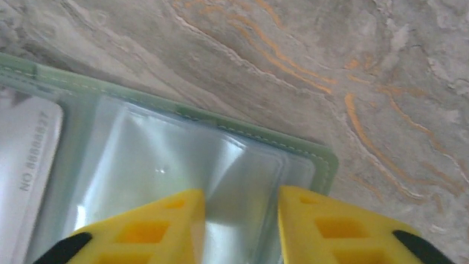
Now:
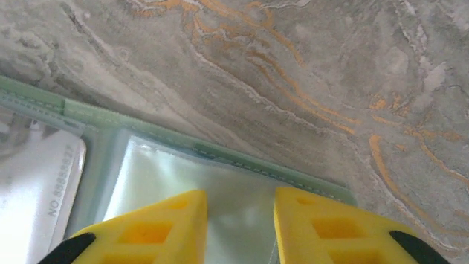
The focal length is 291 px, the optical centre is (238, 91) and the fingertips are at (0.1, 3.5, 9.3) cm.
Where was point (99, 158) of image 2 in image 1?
[78, 124]
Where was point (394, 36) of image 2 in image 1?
[363, 0]
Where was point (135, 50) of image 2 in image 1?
[113, 14]
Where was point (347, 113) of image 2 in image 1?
[324, 73]
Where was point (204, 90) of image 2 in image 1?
[186, 54]
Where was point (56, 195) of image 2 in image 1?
[29, 167]
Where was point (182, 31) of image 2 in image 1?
out of view
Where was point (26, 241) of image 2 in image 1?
out of view
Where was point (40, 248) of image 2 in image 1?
[10, 227]
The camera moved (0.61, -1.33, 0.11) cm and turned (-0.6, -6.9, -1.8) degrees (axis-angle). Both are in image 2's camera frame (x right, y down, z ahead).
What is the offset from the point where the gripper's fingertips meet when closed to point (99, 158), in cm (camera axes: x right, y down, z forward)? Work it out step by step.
Match in image 1: (78, 124)
Lens distortion: small
Without the rotation = (78, 124) rotated by (0.6, 6.9, 1.8) degrees = (120, 115)
Parallax in y = 115 − 158 = -43 px
Pixels from centre = 115 − 91 = 24 px
Depth = (focal length × move down − pixels from centre × move ahead) ÷ parallax = (291 × (-1.33) − 24 × 0.11) ÷ (-43) = (-387.03 − 2.64) ÷ (-43) = -389.67 ÷ (-43) = 9.1 cm
Right of the camera = (x − centre x) × depth ÷ focal length = (99 − 238) × 9.1 ÷ 291 = -4.3 cm
Down from the camera = (y − centre y) × depth ÷ focal length = (158 − 91) × 9.1 ÷ 291 = 2.1 cm
From the fingertips = (right, down, depth) − fingertips = (-4.3, 2.1, 9.1) − (0.1, 3.5, 9.3) = (-4.4, -1.4, -0.2) cm
Between the fingers? maybe
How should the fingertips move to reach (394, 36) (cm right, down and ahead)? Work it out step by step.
Match in image 1: (363, 0)
Lens distortion: small
Without the rotation = (363, 0) rotated by (0.6, 6.9, 1.8) degrees = (411, -4)
Parallax in y = -4 − 36 = -40 px
Pixels from centre = -4 − 91 = -95 px
Depth = (focal length × move down − pixels from centre × move ahead) ÷ parallax = (291 × (-1.33) − (-95) × 0.11) ÷ (-40) = (-387.03 − (-10.45)) ÷ (-40) = -376.58 ÷ (-40) = 9.4 cm
Right of the camera = (x − centre x) × depth ÷ focal length = (394 − 238) × 9.4 ÷ 291 = 5.0 cm
Down from the camera = (y − centre y) × depth ÷ focal length = (36 − 91) × 9.4 ÷ 291 = -1.8 cm
From the fingertips = (right, down, depth) − fingertips = (5.0, -1.8, 9.4) − (0.1, 3.5, 9.3) = (4.9, -5.3, 0.1) cm
Between the fingers? no
